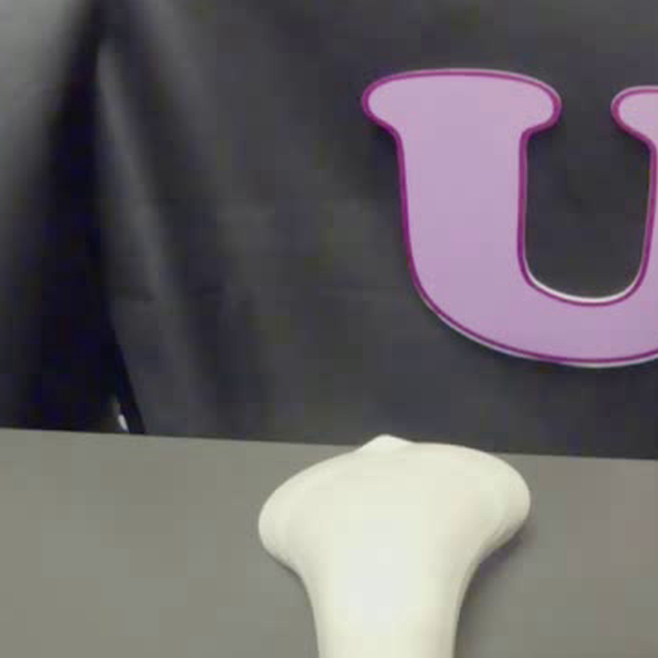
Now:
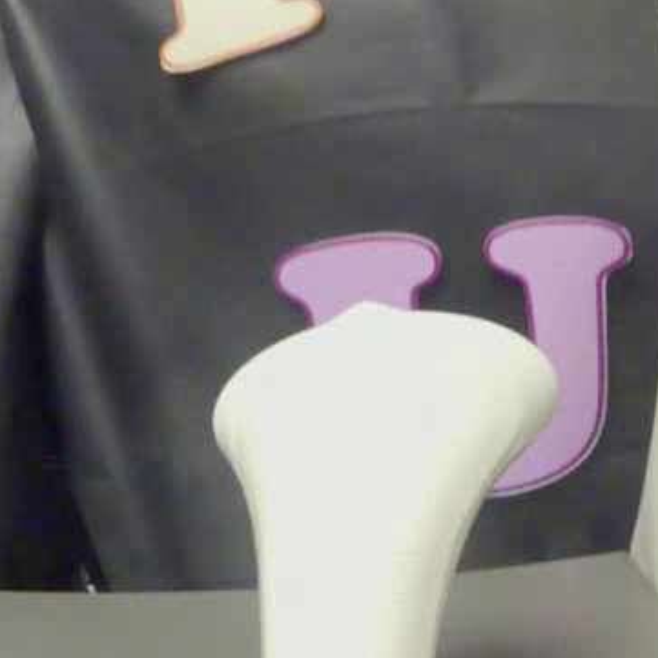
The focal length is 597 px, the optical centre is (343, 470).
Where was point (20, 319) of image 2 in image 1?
[64, 131]
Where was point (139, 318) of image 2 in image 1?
[204, 136]
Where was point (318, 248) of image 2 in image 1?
[417, 77]
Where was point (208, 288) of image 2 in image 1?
[288, 109]
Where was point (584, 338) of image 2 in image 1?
out of view
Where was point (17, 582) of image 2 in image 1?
[39, 416]
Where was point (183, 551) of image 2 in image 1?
[227, 397]
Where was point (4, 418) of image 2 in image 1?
[37, 242]
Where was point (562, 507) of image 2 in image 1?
[646, 398]
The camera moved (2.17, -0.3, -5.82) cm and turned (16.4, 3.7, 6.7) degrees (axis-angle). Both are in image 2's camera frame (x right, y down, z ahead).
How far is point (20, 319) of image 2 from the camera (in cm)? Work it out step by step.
Same point in image 1: (64, 131)
Lens distortion: too large to triangulate
Estimated depth ≈ 43.6 cm
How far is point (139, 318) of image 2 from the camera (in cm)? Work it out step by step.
Same point in image 1: (204, 136)
Lens distortion: too large to triangulate
Estimated depth ≈ 50.0 cm
